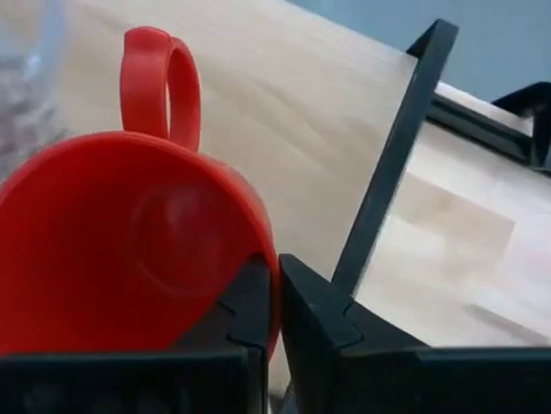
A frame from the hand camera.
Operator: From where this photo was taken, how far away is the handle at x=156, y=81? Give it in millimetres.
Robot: Around 99 millimetres.
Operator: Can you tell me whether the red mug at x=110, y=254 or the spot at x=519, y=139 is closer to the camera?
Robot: The red mug at x=110, y=254.
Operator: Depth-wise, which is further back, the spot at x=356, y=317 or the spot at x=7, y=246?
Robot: The spot at x=7, y=246.
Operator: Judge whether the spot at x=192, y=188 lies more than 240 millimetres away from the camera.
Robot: No.
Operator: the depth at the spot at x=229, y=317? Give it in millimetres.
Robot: Around 66 millimetres.
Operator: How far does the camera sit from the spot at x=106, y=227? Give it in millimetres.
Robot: Around 135 millimetres.
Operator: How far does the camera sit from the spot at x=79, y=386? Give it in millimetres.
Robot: Around 33 millimetres.
